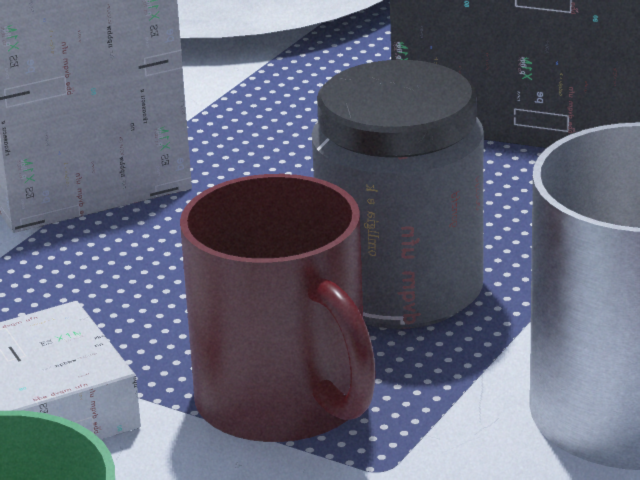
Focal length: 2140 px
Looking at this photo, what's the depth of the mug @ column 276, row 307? 0.859 metres
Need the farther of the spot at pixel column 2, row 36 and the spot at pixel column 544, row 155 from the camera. the spot at pixel column 2, row 36
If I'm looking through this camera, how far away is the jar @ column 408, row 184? 0.921 metres
